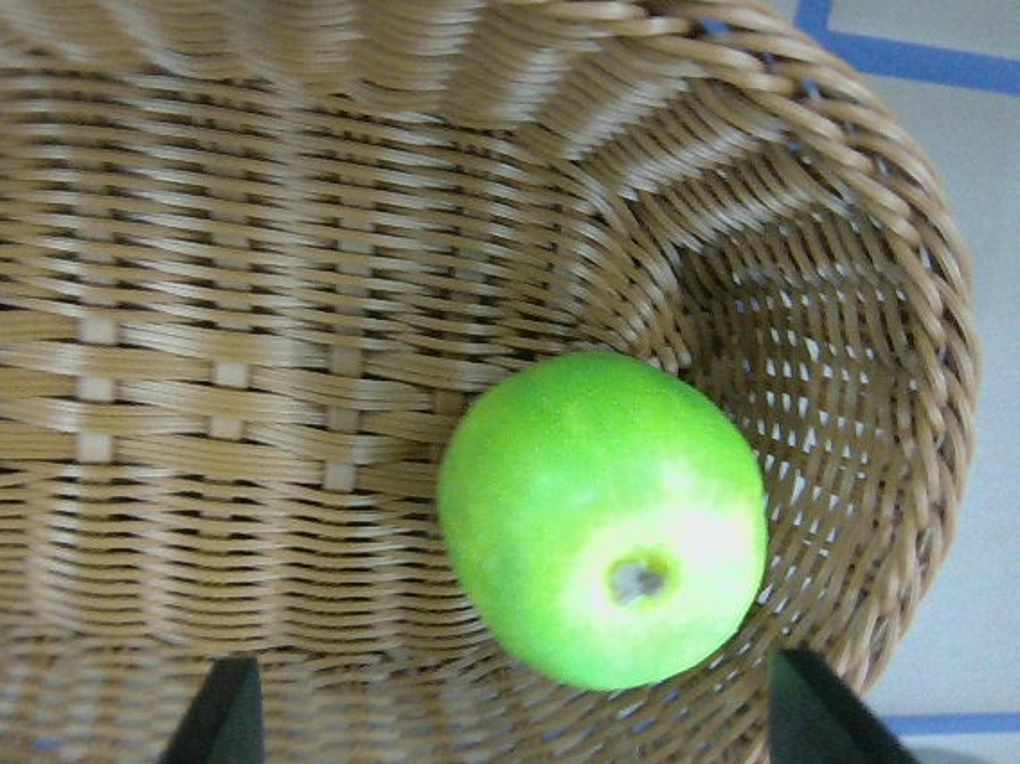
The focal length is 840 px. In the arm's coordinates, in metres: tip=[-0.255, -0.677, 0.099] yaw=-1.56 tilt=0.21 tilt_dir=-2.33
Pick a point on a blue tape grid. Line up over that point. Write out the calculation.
Blue tape grid: pixel (869, 54)
Spot straight below the gripper: (464, 552)
Gap right in the image: about 0.131 m
Gap up in the image: about 0.121 m
Image right, in the arm's axes = (cos(yaw), sin(yaw)) = (cos(-1.56), sin(-1.56)) = (0.011, -1.000)
Image up, in the arm's axes = (-sin(yaw), cos(yaw)) = (1.000, 0.011)
Move = gap right * image right + gap up * image up = 0.131 * (0.011, -1.000) + 0.121 * (1.000, 0.011) = (0.122, -0.130) m
Target = tip + move = (-0.255, -0.677) + (0.122, -0.130) = (-0.133, -0.807) m
Distance to move = sqrt(0.122^2 + (-0.130)^2) = 0.178 m
Lined up before the move (within 0.02 m)? 0.178 >= 0.02, so no
